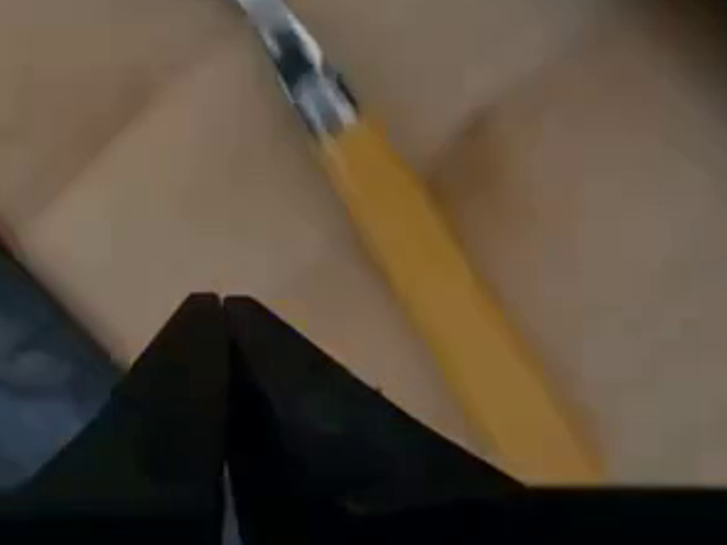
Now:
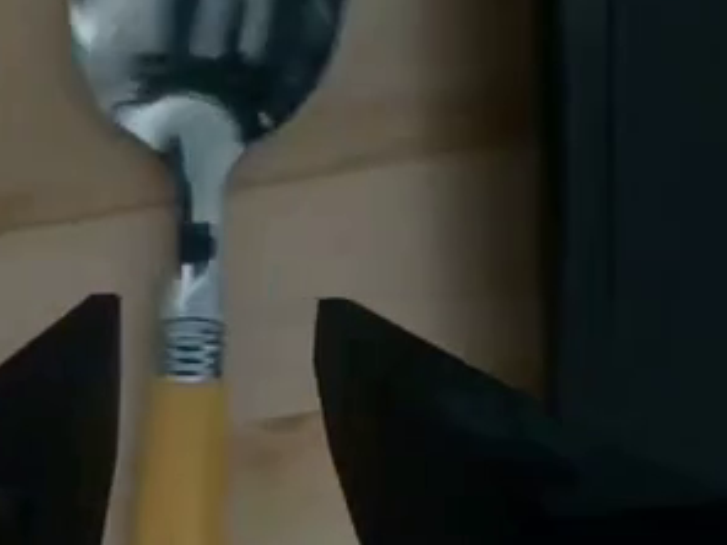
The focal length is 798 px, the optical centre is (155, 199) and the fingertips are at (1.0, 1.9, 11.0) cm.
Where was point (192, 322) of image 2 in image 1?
[315, 93]
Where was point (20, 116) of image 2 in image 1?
[100, 16]
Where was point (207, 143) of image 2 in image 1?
out of view
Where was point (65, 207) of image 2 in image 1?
[173, 61]
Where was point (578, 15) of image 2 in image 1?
out of view
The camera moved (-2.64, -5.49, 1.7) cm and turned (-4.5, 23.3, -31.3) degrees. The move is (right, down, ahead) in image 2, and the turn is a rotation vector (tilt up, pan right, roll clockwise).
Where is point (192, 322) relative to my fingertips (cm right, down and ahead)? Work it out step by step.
In image 1: (315, 93)
Lens distortion: small
Without the rotation = (315, 93) rotated by (4.5, -23.3, 31.3) degrees = (51, 44)
Parallax in y = 44 - 322 = -278 px
Pixels from centre = 44 - 199 = -155 px
Depth = (focal length · move down - pixels from centre · move ahead) / parallax = (798 · (-5.49) - (-155) · 1.7) / (-278) = (-4381.02 - (-263.5)) / (-278) = -4117.52 / (-278) = 14.8 cm
Right of the camera = (x - centre x) · depth / focal length = (192 - 155) · 14.8 / 798 = 0.7 cm
Down from the camera = (y - centre y) · depth / focal length = (322 - 199) · 14.8 / 798 = 2.3 cm
Offset = (right, down, depth) - fingertips = (0.7, 2.3, 14.8) - (1.0, 1.9, 11.0) = (-0.3, 0.4, 3.8) cm
Between the fingers? no
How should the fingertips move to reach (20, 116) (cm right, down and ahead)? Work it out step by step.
In image 1: (100, 16)
Lens distortion: small
Without the rotation = (100, 16) rotated by (4.5, -23.3, 31.3) degrees = (-102, -164)
Parallax in y = -164 - 116 = -280 px
Pixels from centre = -164 - 199 = -363 px
Depth = (focal length · move down - pixels from centre · move ahead) / parallax = (798 · (-5.49) - (-363) · 1.7) / (-280) = (-4381.02 - (-617.1)) / (-280) = -3763.92 / (-280) = 13.4 cm
Right of the camera = (x - centre x) · depth / focal length = (20 - 155) · 13.4 / 798 = -2.3 cm
Down from the camera = (y - centre y) · depth / focal length = (116 - 199) · 13.4 / 798 = -1.4 cm
Offset = (right, down, depth) - fingertips = (-2.3, -1.4, 13.4) - (1.0, 1.9, 11.0) = (-3.3, -3.3, 2.4) cm
Between the fingers? no
